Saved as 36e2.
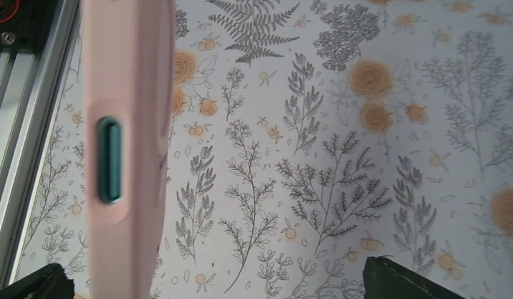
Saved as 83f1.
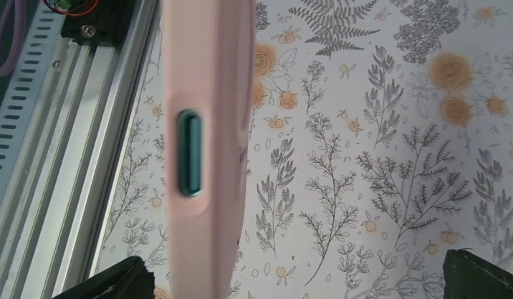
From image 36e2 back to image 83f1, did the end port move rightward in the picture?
yes

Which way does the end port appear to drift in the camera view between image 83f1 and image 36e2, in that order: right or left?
left

